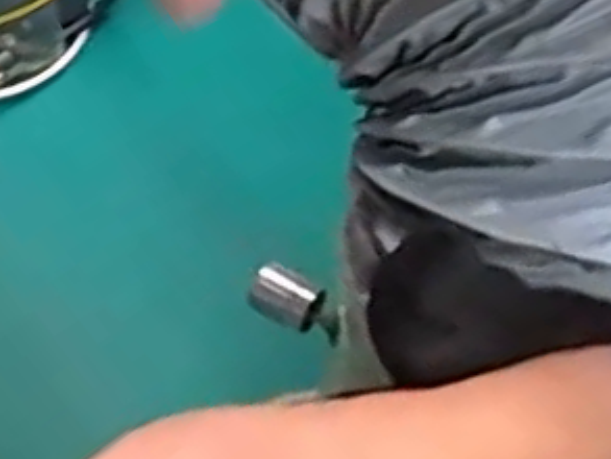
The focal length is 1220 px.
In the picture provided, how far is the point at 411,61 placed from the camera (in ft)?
0.805

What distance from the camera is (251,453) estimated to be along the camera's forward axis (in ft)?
0.658

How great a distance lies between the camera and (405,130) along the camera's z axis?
24.4cm

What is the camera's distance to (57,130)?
0.543m

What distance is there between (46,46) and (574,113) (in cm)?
37.4

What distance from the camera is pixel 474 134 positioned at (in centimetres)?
23.1

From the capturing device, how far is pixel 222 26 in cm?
60.2

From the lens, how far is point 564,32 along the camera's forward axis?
0.221 metres

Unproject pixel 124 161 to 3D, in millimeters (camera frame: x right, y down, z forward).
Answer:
(-81, -30, 544)

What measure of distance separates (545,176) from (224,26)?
39.2 centimetres

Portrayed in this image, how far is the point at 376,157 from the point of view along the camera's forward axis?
0.827 ft

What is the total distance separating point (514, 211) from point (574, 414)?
0.042 meters

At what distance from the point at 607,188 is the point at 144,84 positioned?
375mm

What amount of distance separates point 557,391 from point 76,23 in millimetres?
397

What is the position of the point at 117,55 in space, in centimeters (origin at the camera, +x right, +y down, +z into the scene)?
(-8.9, -8.4, 58.2)

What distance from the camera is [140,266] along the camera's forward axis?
50.8 cm

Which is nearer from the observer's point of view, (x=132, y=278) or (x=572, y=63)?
(x=572, y=63)

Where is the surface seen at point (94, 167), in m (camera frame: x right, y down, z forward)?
(-0.093, -0.027, 0.537)
